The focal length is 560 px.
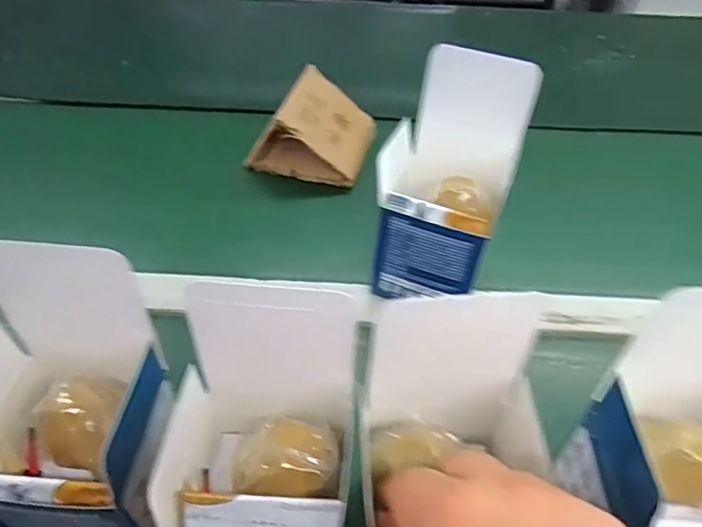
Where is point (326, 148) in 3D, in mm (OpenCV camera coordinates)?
(-24, -113, 552)

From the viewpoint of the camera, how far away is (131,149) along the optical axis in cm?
123.4

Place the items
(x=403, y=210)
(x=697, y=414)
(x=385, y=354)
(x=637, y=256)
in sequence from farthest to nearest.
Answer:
(x=637, y=256), (x=403, y=210), (x=697, y=414), (x=385, y=354)

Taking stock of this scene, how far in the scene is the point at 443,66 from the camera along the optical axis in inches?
16.29

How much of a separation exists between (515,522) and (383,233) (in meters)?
0.261

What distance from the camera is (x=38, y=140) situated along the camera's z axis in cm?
114.5

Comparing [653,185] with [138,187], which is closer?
[653,185]

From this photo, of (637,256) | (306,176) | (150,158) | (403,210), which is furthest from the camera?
(150,158)

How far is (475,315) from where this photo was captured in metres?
0.260

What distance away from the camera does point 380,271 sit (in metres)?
0.453

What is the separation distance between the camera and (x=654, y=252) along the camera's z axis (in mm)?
873

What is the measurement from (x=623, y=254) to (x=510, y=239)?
18.1 centimetres

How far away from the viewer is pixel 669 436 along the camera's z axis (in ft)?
0.989

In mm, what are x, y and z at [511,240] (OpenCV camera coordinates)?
(282, -41, 984)

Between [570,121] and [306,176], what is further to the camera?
[570,121]

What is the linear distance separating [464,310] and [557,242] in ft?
2.508

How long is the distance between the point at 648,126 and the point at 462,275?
59.0 centimetres

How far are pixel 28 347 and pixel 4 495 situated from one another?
0.080 m

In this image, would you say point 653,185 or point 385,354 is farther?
point 653,185

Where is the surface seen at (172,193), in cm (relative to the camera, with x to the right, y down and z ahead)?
(-42.9, -16.7, 134.5)

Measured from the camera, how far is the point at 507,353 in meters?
0.280

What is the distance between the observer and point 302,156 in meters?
0.580

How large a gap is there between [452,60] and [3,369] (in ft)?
1.145
